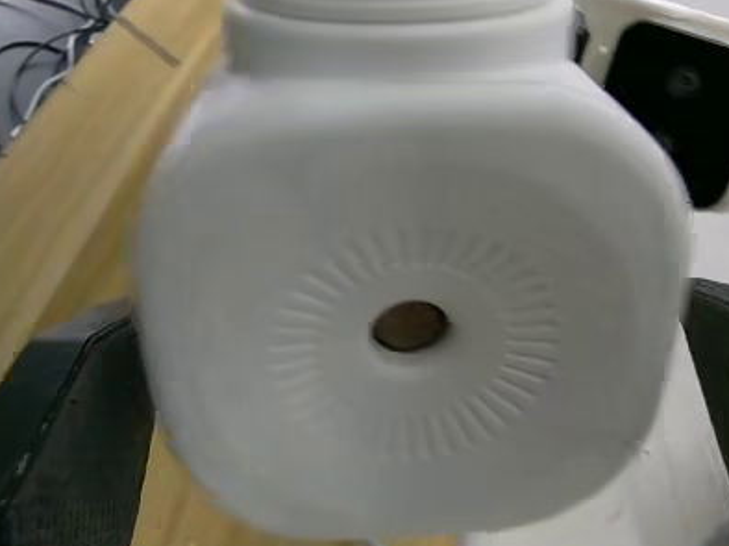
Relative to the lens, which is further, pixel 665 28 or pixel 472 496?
pixel 665 28

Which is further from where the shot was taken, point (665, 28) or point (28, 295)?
point (28, 295)

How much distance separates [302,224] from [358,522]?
0.040 meters

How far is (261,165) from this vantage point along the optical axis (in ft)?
0.230

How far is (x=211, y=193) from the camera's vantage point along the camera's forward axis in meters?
0.071

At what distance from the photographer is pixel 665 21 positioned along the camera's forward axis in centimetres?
17.6

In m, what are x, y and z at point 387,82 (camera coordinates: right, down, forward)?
(0.002, -0.019, 0.070)

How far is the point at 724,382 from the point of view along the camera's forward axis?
9.1 centimetres

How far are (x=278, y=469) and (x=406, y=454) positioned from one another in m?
0.015

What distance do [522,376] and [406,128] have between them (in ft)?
0.109

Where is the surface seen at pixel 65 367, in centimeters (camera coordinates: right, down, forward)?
(-3.0, 0.9, 7.3)

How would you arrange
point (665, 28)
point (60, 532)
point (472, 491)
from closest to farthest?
point (60, 532) < point (472, 491) < point (665, 28)

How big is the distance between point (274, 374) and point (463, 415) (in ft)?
0.075

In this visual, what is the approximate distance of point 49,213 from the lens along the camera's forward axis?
336 mm

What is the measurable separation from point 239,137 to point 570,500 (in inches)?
2.28

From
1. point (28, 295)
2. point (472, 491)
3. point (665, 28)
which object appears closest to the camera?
point (472, 491)

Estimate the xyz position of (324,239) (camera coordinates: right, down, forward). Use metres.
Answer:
(-0.004, -0.003, 0.073)

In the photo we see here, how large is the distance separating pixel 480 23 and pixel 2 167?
12.67 inches

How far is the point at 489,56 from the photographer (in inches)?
2.78

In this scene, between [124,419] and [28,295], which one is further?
[28,295]

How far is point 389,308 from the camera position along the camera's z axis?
0.268 ft

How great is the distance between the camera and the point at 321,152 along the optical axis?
69mm

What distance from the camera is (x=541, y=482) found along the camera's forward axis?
3.47 inches
